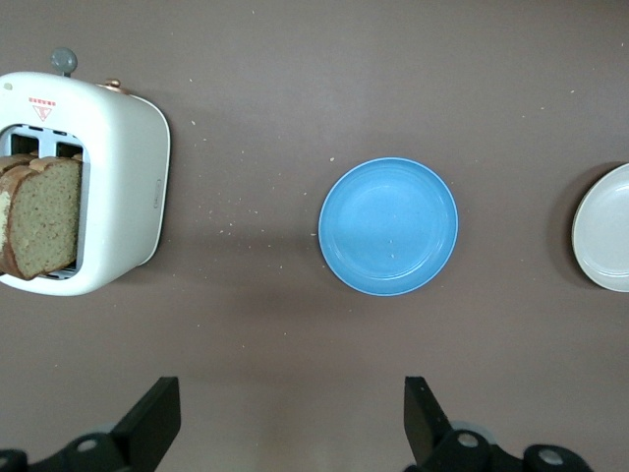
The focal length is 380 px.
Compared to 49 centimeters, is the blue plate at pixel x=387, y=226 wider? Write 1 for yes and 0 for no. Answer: 0
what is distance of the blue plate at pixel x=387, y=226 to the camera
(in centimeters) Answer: 55.3 centimeters
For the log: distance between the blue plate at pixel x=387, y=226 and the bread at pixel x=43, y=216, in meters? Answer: 0.408 meters
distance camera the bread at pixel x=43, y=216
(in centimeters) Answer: 34.3 centimeters
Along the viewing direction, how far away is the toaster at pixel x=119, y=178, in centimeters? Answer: 38.6 centimeters
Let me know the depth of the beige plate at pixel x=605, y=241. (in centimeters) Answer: 56.9 centimeters
